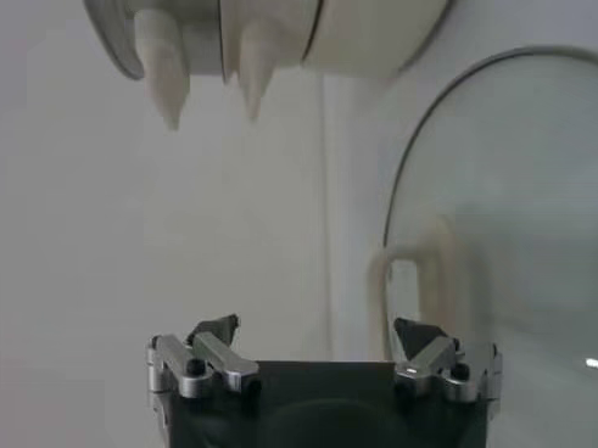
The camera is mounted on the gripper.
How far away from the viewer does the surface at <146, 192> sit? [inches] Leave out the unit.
22.3

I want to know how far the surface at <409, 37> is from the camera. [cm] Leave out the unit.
25.6

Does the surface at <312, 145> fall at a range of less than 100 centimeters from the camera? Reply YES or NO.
YES.

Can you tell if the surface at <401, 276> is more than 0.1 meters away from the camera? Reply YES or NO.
YES.

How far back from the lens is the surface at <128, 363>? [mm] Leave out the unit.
559

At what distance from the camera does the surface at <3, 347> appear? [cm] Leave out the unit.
54.3

